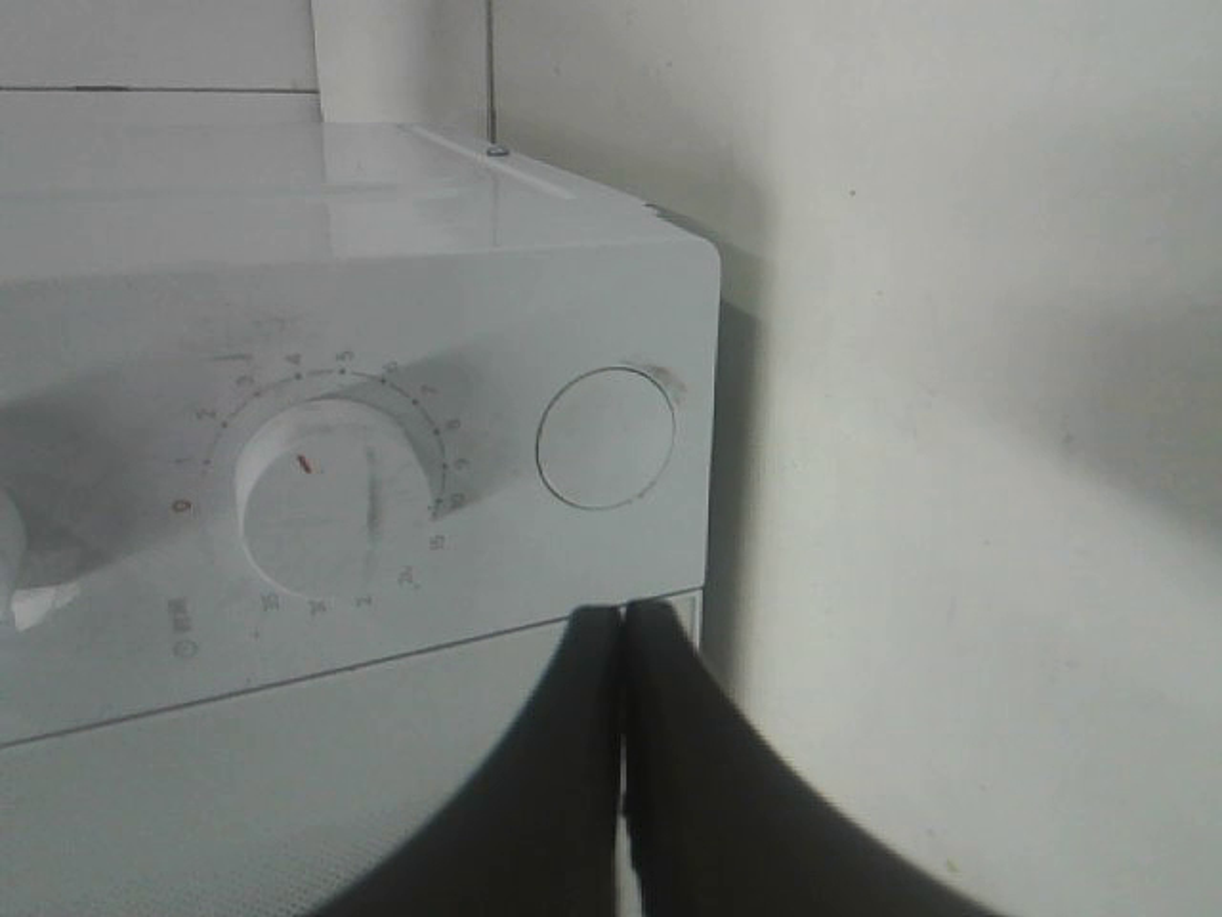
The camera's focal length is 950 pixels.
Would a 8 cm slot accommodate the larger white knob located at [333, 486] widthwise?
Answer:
Yes.
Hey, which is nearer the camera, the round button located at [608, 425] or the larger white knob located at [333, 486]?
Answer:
The larger white knob.
